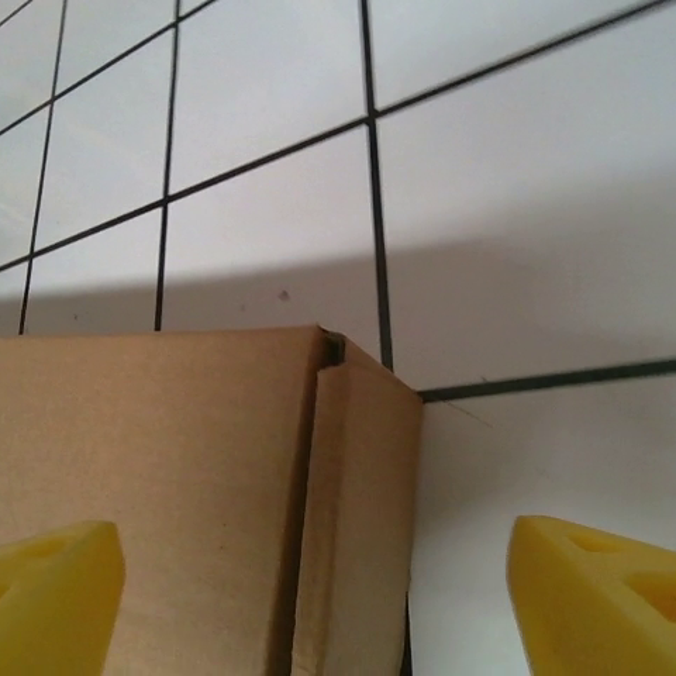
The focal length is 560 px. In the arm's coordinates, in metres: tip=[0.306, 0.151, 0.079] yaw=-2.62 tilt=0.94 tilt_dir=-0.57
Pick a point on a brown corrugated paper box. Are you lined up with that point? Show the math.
Brown corrugated paper box: pixel (248, 458)
Spot straight below the gripper: (450, 544)
Offset right in the image ≈ -0.025 m
Offset up in the image ≈ 0.019 m
Image right, in the arm's axes = (cos(yaw), sin(yaw)) = (cos(-2.62), sin(-2.62)) = (-0.867, -0.498)
Image up, in the arm's axes = (-sin(yaw), cos(yaw)) = (0.498, -0.867)
Move = offset right * image right + offset up * image up = -0.025 * (-0.867, -0.498) + 0.019 * (0.498, -0.867) = (0.031, -0.004) m
Target = tip + move = (0.306, 0.151) + (0.031, -0.004) = (0.337, 0.147) m
Distance to move = sqrt(0.031^2 + (-0.004)^2) = 0.031 m
Lined up (within 0.02 m)? 0.031 >= 0.02, so no
